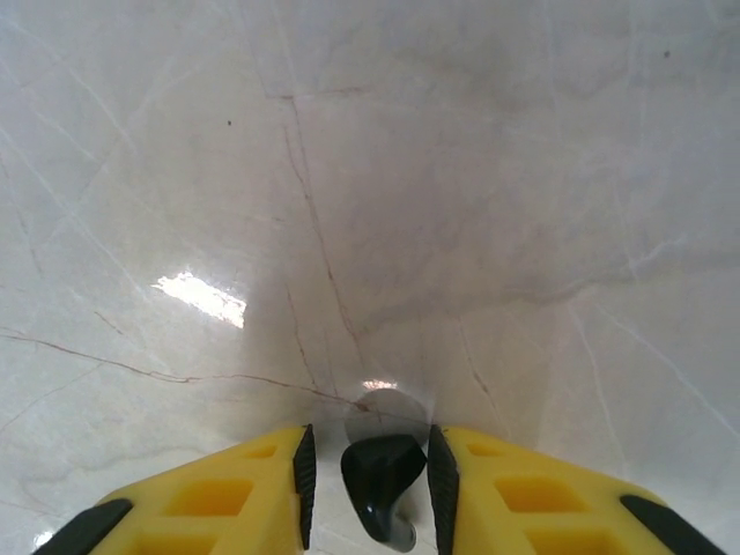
[request] the surface at (665, 519) or the surface at (102, 361) nearer to camera
a. the surface at (665, 519)
b. the surface at (102, 361)
[reply] a.
[request] the surface at (408, 239) or the surface at (419, 532) nearer to camera
a. the surface at (419, 532)
b. the surface at (408, 239)
[reply] b.
[request] the surface at (261, 416) or the surface at (325, 96) nearer to camera
a. the surface at (325, 96)
b. the surface at (261, 416)
[reply] a.
[request] Not the pixel distance, the real one: how far is the surface at (665, 519) from the surface at (325, 96)?
a. 7.3in
b. 1.8in
c. 2.9in
d. 4.6in
[reply] c.
[request] Say the depth of the surface at (594, 420).
a. 2.0in
b. 3.4in
[reply] b.
